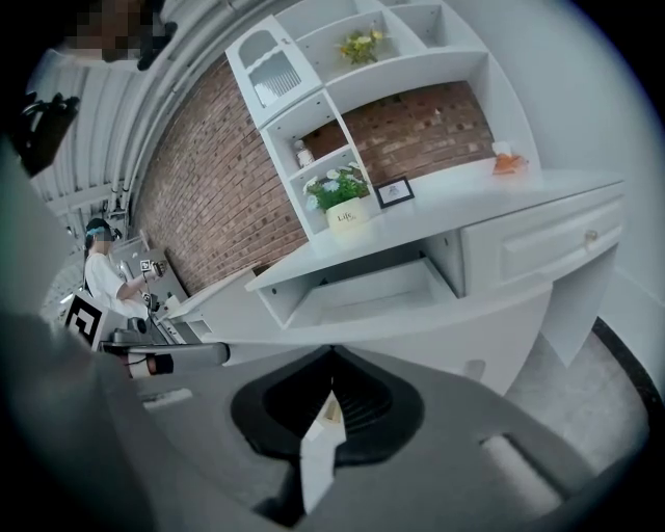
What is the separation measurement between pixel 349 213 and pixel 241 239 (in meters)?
0.996

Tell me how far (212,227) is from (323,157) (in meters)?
1.168

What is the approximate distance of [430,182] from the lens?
23.76 inches

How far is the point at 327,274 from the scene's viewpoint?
0.636 m

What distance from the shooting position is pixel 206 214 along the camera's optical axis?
1.067 m

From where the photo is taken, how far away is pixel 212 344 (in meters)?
0.135

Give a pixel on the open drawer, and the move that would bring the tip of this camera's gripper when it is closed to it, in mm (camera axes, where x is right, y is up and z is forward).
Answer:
[364, 293], offset (88, -21, 307)

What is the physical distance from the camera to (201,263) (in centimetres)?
132.1

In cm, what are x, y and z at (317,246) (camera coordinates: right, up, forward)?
(-4.0, 4.6, 37.3)

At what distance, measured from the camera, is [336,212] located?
0.429 metres

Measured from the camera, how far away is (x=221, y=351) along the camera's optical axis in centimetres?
13.8

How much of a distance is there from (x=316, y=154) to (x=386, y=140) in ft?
1.207

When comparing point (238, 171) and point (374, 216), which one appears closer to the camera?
point (374, 216)

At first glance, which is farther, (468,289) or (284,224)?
(284,224)

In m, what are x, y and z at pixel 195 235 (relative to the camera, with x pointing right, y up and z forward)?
(-1.310, 0.292, 1.189)

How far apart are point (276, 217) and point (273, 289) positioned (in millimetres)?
725

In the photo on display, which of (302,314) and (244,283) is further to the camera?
(244,283)

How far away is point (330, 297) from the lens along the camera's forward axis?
0.449m
